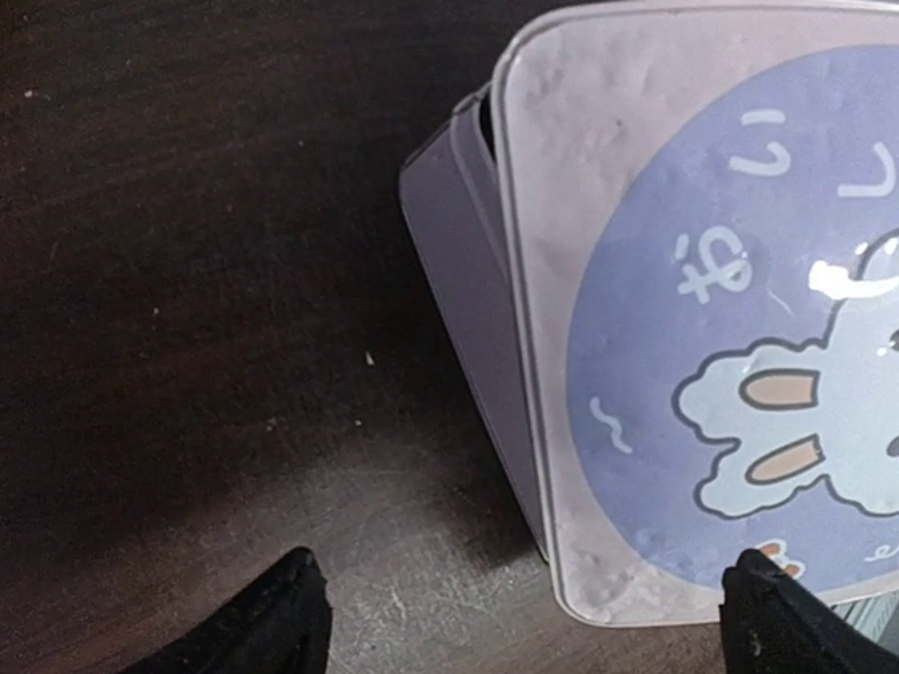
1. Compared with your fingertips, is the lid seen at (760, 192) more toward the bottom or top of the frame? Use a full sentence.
The lid seen at (760, 192) is nearer the top of the frame than the fingertips.
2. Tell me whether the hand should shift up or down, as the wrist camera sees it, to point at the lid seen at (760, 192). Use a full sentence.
Seen from the hand camera, aiming at the lid seen at (760, 192) calls for a shift up.
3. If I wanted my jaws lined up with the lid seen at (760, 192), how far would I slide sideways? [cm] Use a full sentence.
Lining my fingers up with the lid seen at (760, 192) takes a sideways move of 4.9 centimeters right.
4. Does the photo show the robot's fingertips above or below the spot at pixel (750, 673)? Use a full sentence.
In the photo, the robot's fingertips are above the spot at pixel (750, 673).
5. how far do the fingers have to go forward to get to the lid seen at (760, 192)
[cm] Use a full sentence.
The forward offset of the lid seen at (760, 192) from the gripper's fingertips along the approach axis is 4.2 centimeters.
